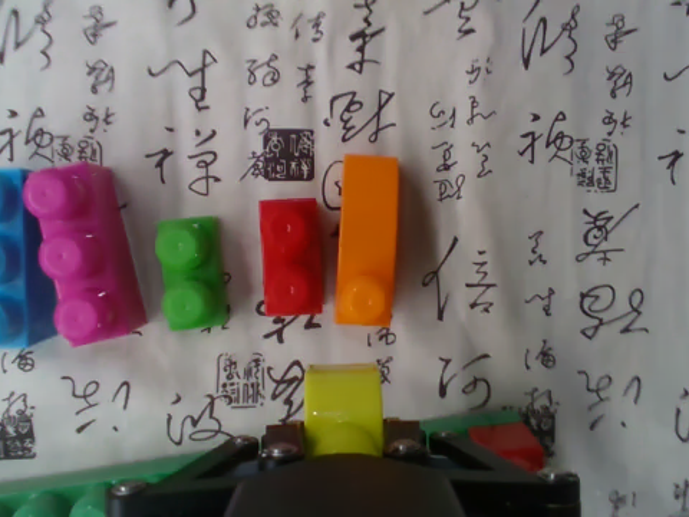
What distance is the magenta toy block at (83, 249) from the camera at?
approximately 32.1 cm
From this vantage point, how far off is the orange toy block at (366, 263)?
approximately 34.2 cm
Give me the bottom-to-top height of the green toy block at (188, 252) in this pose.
approximately 3.7 cm
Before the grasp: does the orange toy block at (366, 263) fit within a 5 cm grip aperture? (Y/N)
Y
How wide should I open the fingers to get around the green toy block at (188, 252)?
approximately 3.1 cm
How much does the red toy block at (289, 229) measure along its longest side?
approximately 5.7 cm
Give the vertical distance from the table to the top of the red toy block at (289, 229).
approximately 5.5 cm
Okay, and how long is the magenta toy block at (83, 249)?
approximately 8.7 cm
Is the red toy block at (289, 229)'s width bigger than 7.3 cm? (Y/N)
N
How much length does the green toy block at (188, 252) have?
approximately 5.7 cm
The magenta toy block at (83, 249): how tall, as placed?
approximately 5.5 cm
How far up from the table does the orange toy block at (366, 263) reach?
approximately 5.5 cm
